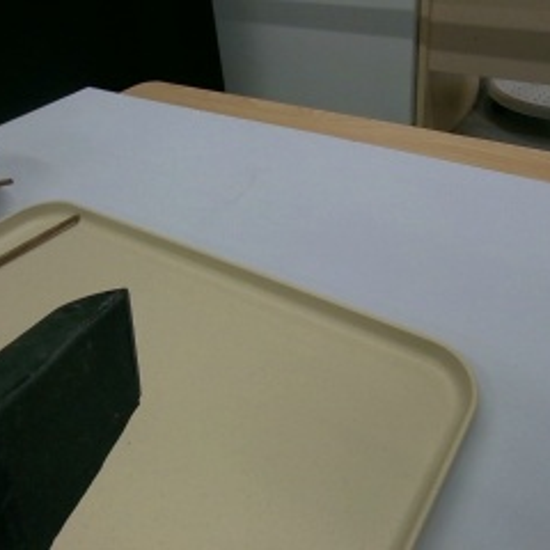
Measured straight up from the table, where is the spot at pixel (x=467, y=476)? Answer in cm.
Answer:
Its height is 0.0 centimeters.
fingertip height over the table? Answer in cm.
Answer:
The tips are 13.4 centimeters up.
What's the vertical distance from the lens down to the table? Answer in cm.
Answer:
It's 21.2 centimeters up.
